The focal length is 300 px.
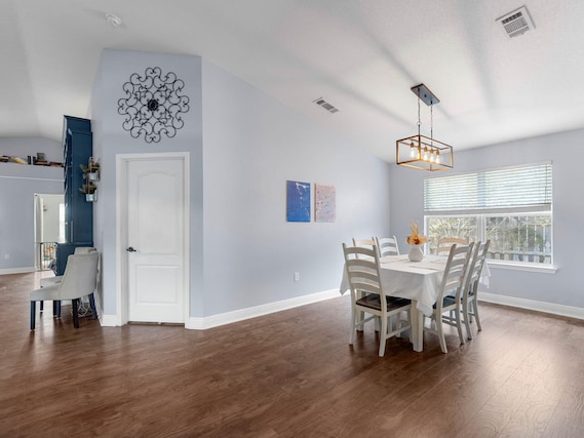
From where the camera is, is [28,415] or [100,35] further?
[100,35]

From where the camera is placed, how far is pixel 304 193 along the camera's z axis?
15.1 feet

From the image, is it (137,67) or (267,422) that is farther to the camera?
(137,67)

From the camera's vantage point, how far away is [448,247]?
14.5ft

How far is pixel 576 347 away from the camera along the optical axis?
2957 millimetres

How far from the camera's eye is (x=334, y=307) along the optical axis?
4.42 meters

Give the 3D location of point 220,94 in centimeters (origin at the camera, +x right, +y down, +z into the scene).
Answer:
(-86, -149, 366)

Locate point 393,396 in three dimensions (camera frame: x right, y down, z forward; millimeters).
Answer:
(725, 1267, 2165)

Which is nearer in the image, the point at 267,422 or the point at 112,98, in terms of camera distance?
the point at 267,422

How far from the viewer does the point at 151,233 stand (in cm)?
368

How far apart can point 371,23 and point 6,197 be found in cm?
899

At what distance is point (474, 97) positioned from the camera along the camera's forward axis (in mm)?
3488

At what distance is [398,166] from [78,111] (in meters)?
6.31

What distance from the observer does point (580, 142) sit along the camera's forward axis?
3.88 meters

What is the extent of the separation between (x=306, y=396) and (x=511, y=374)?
169 cm

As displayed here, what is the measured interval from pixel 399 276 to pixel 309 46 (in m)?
2.45

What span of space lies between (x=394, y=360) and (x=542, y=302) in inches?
114

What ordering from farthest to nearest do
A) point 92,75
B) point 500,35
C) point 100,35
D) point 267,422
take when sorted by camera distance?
point 92,75 > point 100,35 > point 500,35 > point 267,422

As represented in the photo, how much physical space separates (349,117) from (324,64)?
4.32 feet

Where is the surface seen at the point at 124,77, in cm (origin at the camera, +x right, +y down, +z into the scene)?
(-200, -169, 366)

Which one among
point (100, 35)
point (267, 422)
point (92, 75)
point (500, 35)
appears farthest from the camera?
point (92, 75)

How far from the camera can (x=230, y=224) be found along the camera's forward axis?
148 inches

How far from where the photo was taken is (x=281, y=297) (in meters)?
4.29
